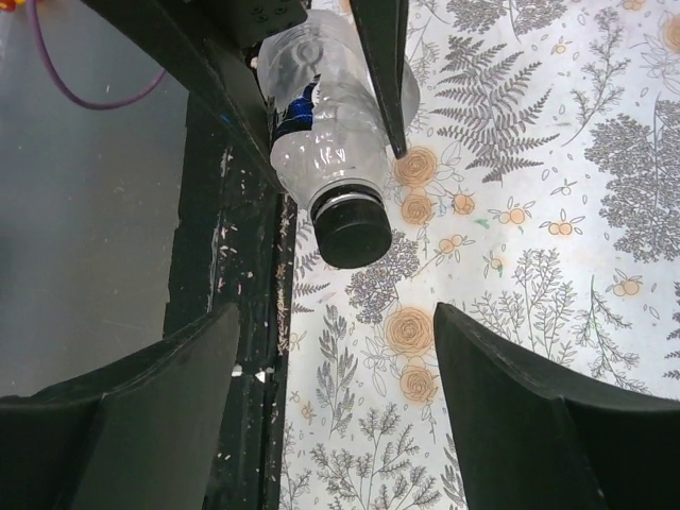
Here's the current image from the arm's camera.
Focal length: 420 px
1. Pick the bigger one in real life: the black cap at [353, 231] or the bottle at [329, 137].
the bottle
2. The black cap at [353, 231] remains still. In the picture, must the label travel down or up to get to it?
down
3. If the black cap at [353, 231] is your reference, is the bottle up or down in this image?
up
